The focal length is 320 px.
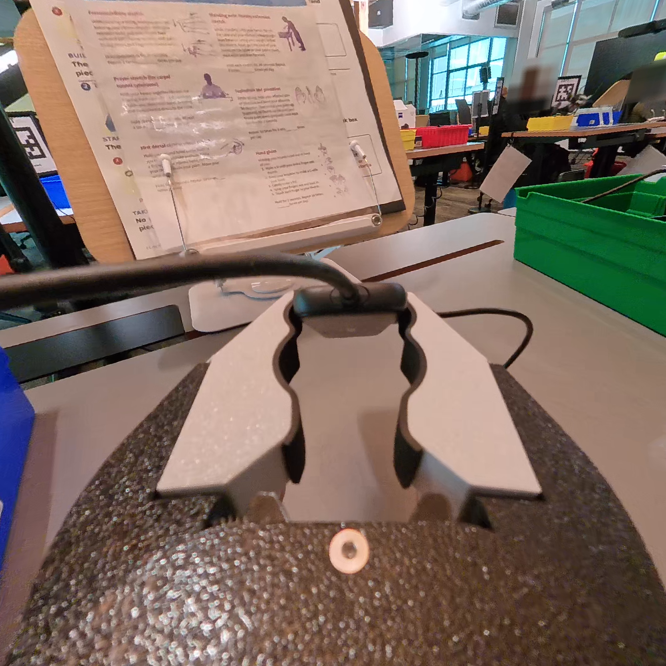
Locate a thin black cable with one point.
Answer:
[530, 331]

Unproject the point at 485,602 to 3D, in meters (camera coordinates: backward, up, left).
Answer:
(-0.044, -0.037, -0.021)

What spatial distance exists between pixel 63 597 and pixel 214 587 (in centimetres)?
2.4

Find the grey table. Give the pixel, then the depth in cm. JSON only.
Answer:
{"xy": [592, 382], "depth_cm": 25.5}

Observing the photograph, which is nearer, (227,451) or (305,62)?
(227,451)

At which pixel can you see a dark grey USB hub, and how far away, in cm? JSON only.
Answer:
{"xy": [348, 306], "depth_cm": 11.0}

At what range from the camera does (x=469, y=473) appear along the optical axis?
64 mm

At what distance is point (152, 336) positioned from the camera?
390mm

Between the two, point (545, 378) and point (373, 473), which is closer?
point (373, 473)

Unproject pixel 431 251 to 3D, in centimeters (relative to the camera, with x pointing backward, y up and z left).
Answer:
(-54.8, 14.2, -17.3)

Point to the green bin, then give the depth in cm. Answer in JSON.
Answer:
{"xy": [616, 261], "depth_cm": 32.0}

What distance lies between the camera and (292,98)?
336 millimetres

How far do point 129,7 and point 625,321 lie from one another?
0.555 metres

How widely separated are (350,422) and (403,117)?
2.519 meters

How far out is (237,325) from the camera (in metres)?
0.394

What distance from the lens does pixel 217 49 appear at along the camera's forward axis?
312 mm

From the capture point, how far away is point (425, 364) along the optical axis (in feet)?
0.303

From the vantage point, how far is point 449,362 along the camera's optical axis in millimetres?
93

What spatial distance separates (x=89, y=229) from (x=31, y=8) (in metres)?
0.175

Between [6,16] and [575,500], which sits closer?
[575,500]

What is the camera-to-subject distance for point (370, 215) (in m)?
0.349
